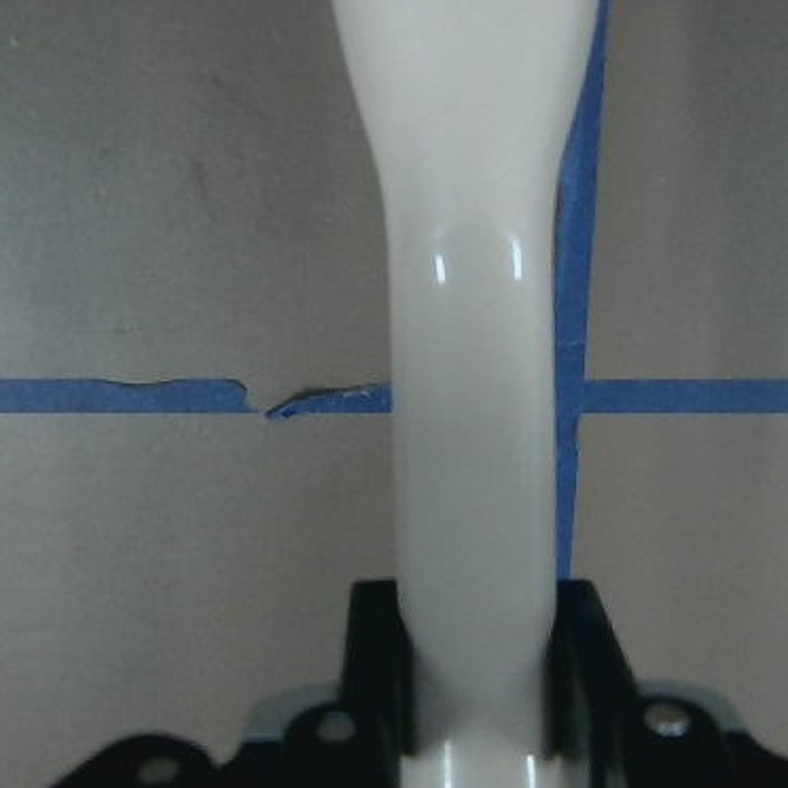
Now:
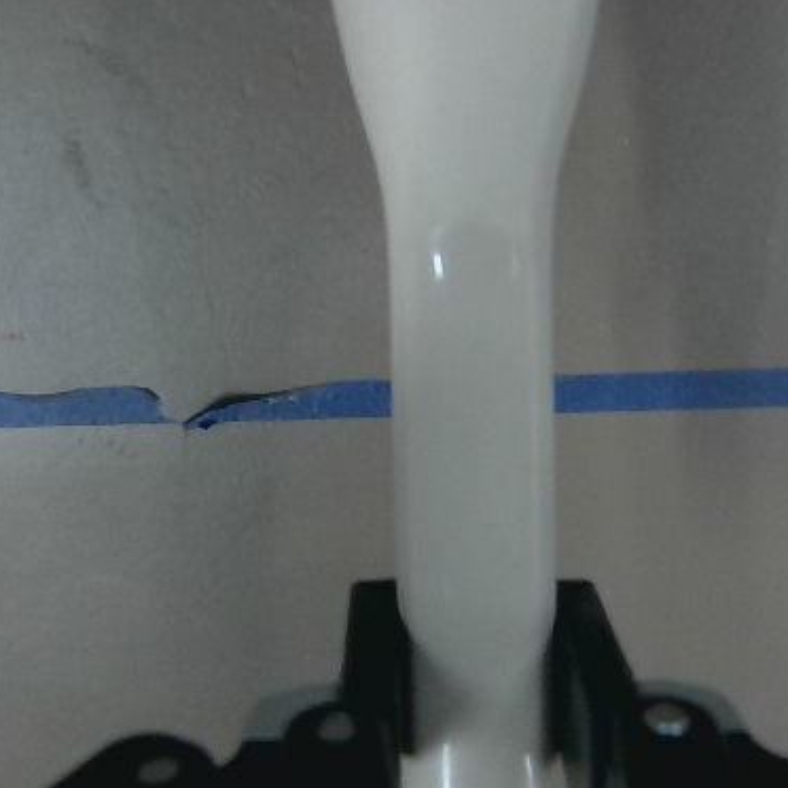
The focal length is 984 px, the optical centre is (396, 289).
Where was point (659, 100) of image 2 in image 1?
[693, 147]
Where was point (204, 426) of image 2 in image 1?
[285, 416]
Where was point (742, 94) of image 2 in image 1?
[760, 144]
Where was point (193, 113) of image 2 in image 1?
[302, 142]
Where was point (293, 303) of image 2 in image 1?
[372, 309]
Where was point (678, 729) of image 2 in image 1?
on the gripper
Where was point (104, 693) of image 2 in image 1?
[168, 666]
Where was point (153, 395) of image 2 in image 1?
[242, 386]
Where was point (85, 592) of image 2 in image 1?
[161, 568]
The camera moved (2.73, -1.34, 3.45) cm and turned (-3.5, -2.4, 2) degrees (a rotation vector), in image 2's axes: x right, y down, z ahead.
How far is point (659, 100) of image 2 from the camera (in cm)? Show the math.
Match in image 1: (693, 147)
Lens distortion: small
Corrected for the turn = (693, 147) rotated by (3.5, 2.4, -2) degrees = (736, 71)
Shift in x = 736 - 659 = 77 px
Pixels from centre = 736 - 396 = 340 px
Depth = (focal length * move right - pixels from centre * move ahead) / shift = (984 * 2.73 - 340 * 3.45) / 77 = (2686.32 - 1173) / 77 = 1513.32 / 77 = 19.7 cm
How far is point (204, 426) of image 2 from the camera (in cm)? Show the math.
Match in image 1: (285, 416)
Lens distortion: small
Corrected for the turn = (285, 416) rotated by (3.5, 2.4, -2) degrees = (331, 358)
Shift in x = 331 - 204 = 127 px
Pixels from centre = 331 - 396 = -65 px
Depth = (focal length * move right - pixels from centre * move ahead) / shift = (984 * 2.73 - (-65) * 3.45) / 127 = (2686.32 - (-224.25)) / 127 = 2910.57 / 127 = 22.9 cm
